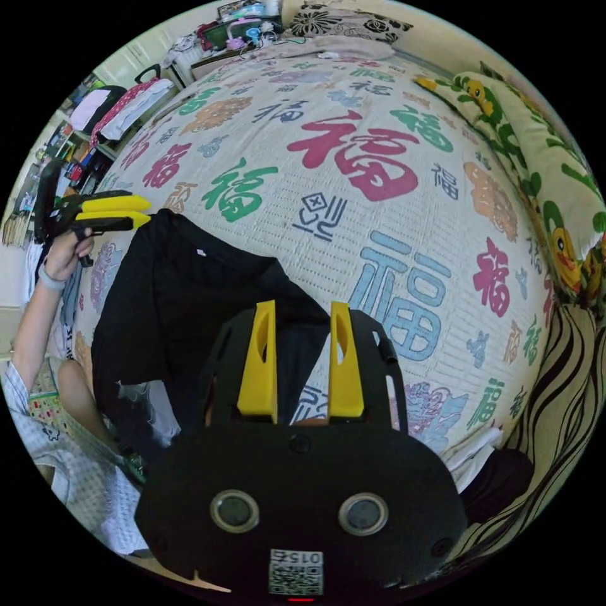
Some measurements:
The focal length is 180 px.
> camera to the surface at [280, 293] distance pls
The depth is 200 mm.
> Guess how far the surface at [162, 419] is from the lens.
218 mm.
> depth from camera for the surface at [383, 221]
It's about 201 mm away.
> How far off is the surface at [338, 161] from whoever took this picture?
Its depth is about 206 mm.
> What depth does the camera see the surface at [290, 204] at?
The camera is 207 mm from the surface at [290, 204].
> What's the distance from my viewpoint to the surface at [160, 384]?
It's 217 mm away.
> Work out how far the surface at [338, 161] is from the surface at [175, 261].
That's roughly 277 mm.
